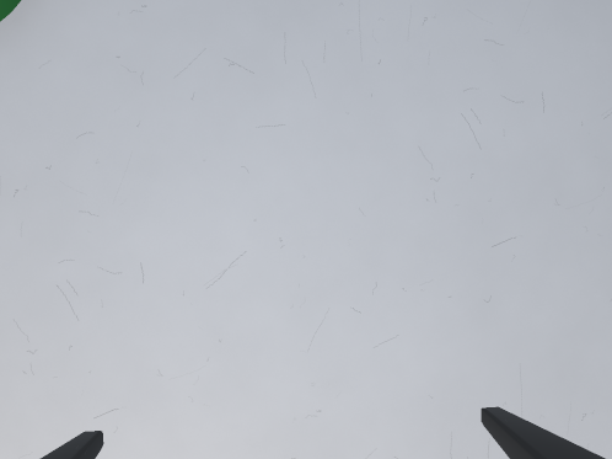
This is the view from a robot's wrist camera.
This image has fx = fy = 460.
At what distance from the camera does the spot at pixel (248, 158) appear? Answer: 23.3cm.
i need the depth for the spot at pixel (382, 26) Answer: 23.3cm.
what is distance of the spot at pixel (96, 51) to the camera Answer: 22.7cm.
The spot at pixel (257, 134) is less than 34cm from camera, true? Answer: Yes.
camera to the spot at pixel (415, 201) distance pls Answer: 23.9cm.
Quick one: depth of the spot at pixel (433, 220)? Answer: 24.0cm.
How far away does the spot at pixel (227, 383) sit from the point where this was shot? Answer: 24.0cm.
